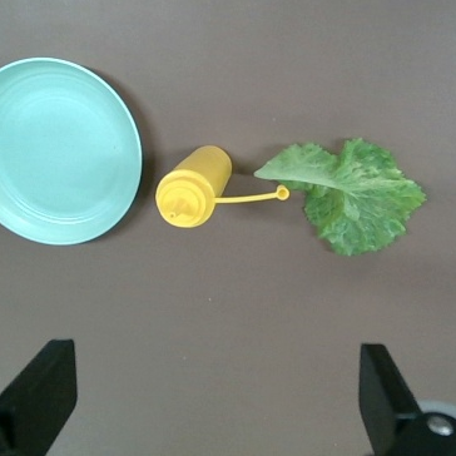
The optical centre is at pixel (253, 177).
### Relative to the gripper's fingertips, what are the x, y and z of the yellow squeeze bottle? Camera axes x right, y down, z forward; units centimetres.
(-3.9, -4.7, 20.9)

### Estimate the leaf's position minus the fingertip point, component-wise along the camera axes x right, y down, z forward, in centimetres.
(12.0, -3.6, 33.3)

